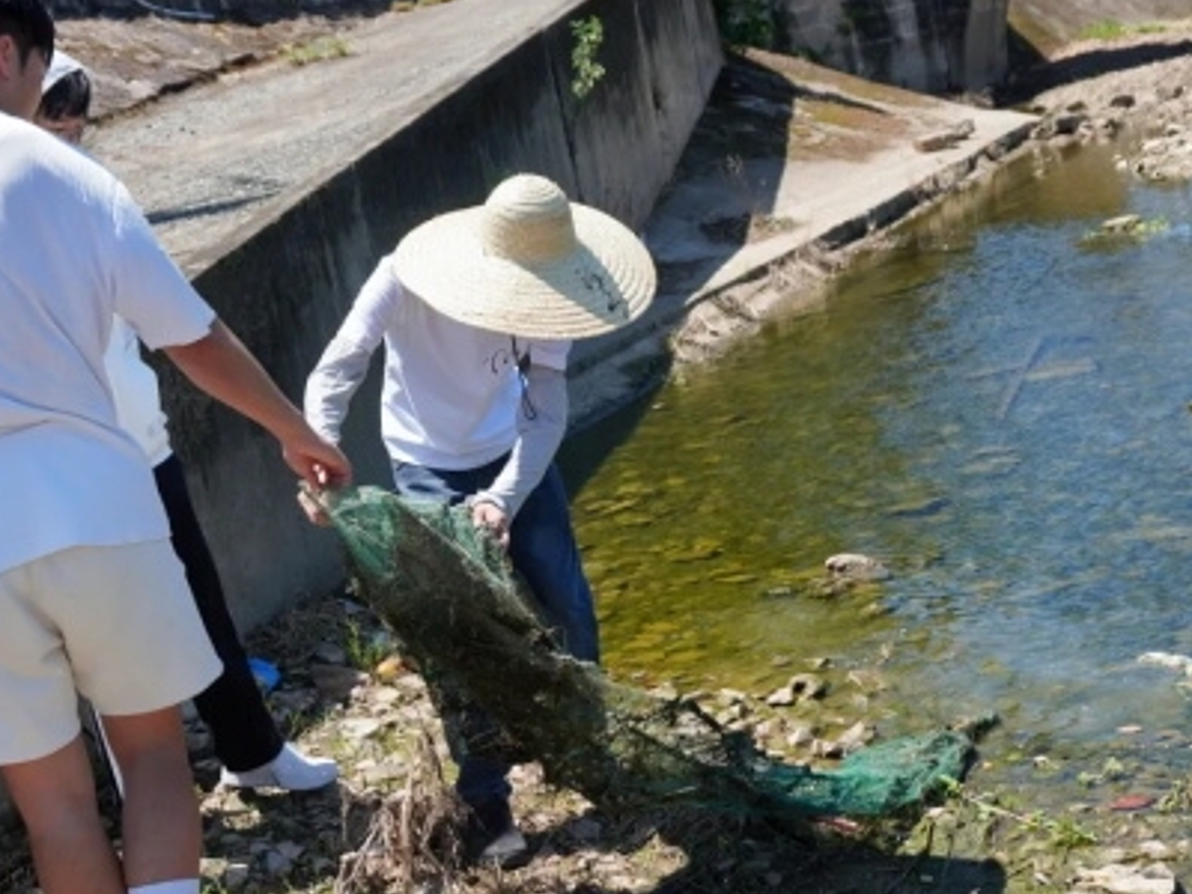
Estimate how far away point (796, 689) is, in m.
6.094
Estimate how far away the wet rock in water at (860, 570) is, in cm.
728.1
